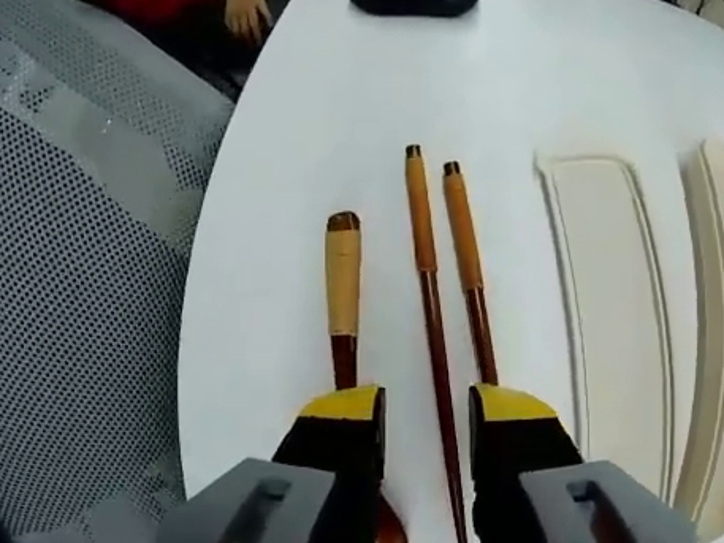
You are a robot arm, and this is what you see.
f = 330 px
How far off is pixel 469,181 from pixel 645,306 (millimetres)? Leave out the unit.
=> 105
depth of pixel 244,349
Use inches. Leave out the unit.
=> 6.0
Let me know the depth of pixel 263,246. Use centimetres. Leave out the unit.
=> 16.1
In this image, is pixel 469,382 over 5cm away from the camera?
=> Yep.
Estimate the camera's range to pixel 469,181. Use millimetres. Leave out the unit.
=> 145
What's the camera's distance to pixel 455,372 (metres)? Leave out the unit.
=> 0.129
